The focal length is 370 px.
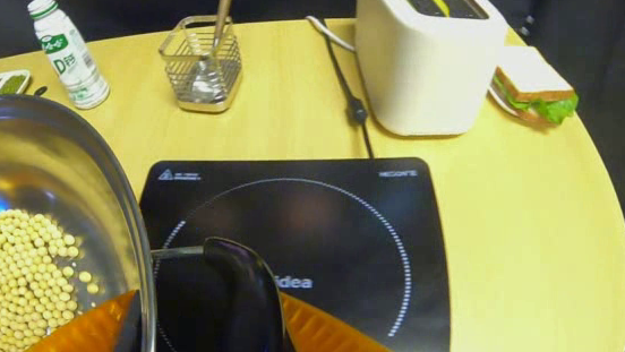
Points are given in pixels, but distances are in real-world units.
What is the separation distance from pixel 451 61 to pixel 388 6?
0.08m

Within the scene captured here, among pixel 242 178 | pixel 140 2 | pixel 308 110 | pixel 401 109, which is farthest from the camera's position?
pixel 140 2

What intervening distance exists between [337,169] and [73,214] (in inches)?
9.16

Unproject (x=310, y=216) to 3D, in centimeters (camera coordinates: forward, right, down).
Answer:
(31.0, 0.0, 3.9)

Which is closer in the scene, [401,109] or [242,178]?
[242,178]

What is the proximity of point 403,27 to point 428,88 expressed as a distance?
0.08 m

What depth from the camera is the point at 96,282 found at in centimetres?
15.8

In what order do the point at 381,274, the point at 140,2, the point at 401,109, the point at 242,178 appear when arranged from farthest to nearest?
1. the point at 140,2
2. the point at 401,109
3. the point at 242,178
4. the point at 381,274

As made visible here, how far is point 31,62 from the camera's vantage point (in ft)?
1.88

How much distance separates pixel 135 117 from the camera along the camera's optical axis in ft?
1.51

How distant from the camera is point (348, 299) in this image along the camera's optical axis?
26.6cm

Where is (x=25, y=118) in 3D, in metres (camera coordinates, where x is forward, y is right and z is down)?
(0.147, -0.151, -0.033)

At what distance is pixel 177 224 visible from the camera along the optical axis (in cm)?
30.4

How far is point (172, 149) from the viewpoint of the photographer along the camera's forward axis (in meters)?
0.42

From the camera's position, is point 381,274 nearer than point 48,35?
Yes

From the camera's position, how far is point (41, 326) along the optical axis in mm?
140

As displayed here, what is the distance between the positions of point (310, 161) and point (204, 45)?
0.882ft

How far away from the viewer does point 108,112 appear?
0.47 m

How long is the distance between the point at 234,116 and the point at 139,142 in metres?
0.13

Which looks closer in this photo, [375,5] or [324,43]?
[375,5]

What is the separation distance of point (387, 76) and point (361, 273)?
0.23 m

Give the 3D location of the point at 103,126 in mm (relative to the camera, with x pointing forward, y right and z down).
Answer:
(450, -294, -78)

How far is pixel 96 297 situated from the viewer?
0.508ft
